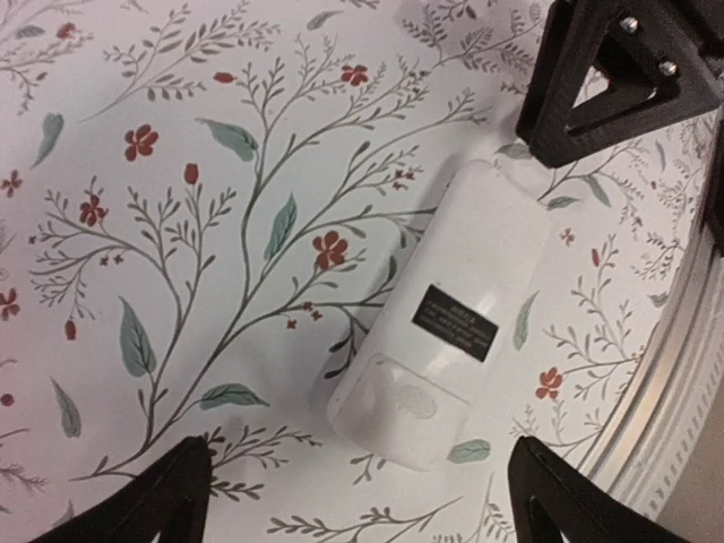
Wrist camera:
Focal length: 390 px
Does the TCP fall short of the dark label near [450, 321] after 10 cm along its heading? no
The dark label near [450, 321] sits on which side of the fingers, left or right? right
